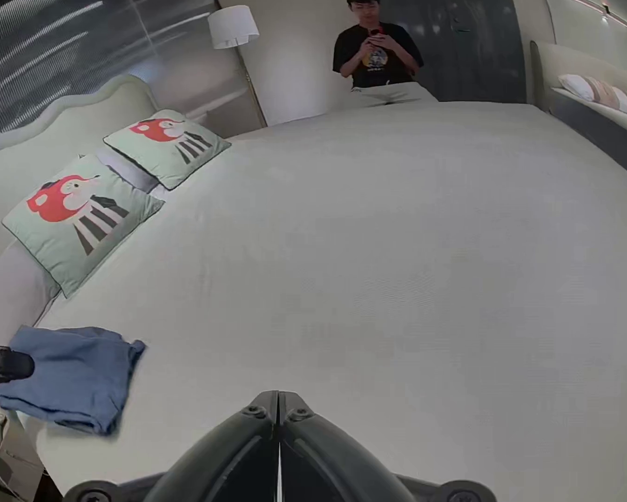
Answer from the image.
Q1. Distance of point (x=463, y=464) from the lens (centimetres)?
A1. around 13.5 centimetres

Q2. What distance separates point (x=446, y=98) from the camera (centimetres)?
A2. around 219.6 centimetres

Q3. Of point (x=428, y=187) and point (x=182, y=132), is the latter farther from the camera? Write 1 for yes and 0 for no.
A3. 1

